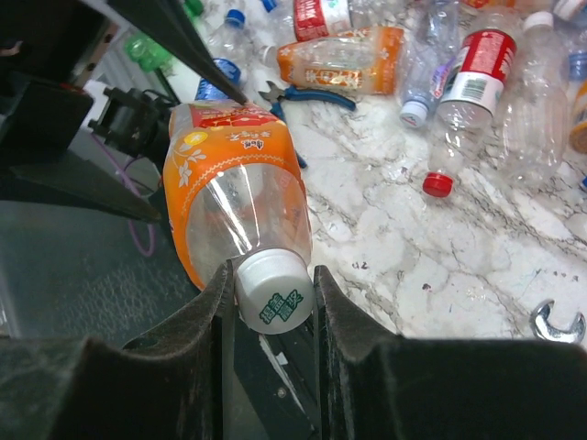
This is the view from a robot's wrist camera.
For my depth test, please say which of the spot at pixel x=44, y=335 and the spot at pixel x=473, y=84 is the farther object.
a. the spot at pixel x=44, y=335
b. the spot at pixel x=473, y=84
a
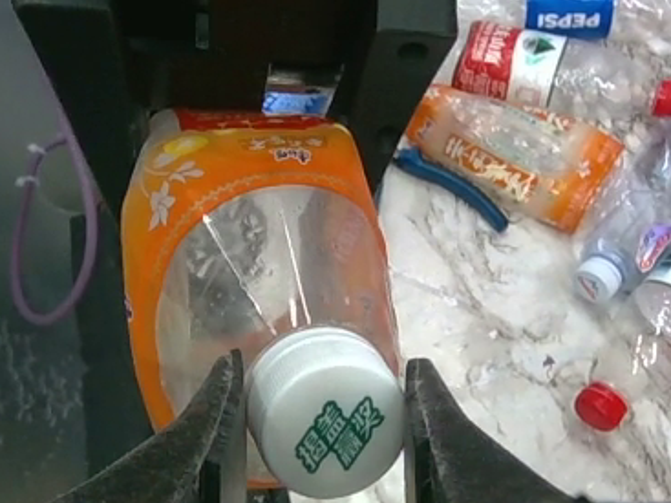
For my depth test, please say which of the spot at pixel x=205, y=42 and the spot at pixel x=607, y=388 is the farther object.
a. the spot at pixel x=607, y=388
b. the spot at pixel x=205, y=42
a
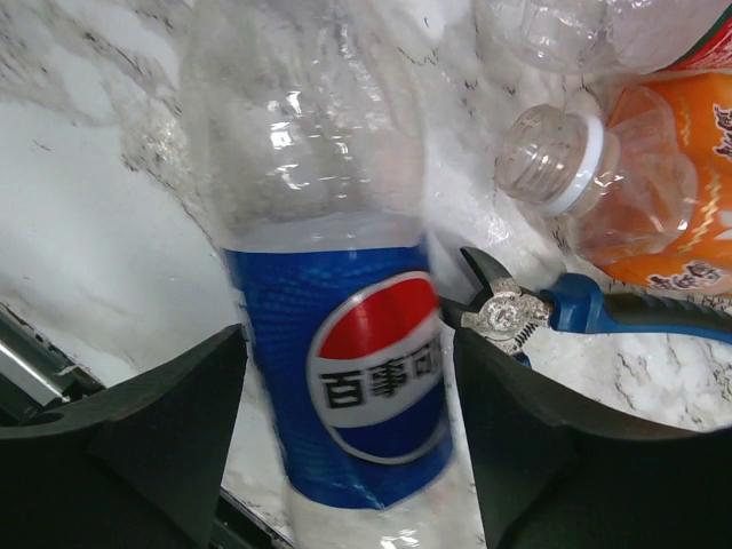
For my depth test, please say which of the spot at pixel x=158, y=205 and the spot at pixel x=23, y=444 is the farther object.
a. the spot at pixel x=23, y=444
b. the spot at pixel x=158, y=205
b
